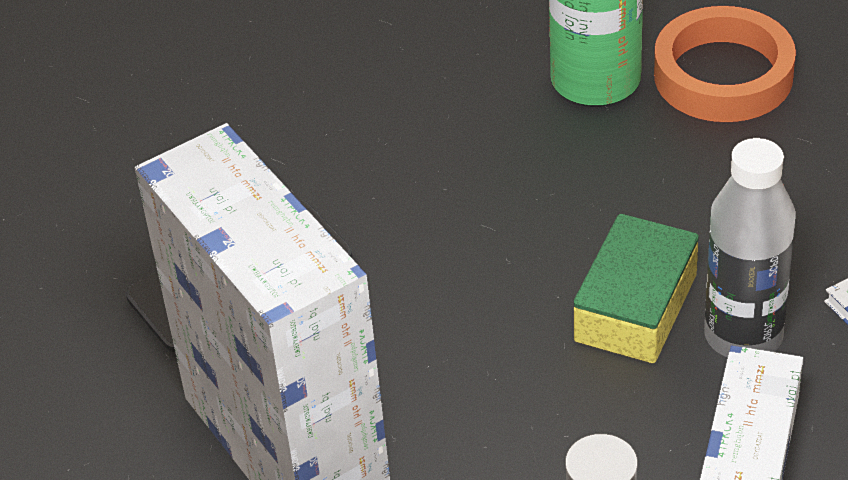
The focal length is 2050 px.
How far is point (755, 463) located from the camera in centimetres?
120.0

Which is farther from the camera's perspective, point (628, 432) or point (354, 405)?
point (628, 432)

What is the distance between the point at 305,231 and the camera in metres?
1.119

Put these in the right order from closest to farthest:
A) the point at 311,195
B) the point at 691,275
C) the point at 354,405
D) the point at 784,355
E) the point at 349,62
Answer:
the point at 354,405
the point at 784,355
the point at 691,275
the point at 311,195
the point at 349,62

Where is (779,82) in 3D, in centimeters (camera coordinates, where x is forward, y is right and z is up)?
(145.4, 25.3, 11.2)

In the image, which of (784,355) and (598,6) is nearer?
(784,355)

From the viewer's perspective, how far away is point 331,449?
46.08 inches

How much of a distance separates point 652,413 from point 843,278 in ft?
0.566

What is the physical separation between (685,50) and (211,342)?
49.8cm

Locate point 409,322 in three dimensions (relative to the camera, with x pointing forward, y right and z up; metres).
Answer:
(1.346, -0.010, -0.054)

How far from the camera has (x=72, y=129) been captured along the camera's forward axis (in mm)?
1499

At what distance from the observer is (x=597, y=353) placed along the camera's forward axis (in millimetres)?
1318

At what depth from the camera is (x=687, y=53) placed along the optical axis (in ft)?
4.978

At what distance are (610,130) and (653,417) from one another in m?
0.265

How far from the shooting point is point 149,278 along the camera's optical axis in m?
1.377

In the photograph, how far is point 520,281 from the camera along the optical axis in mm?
1366

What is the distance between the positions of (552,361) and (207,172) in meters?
0.284
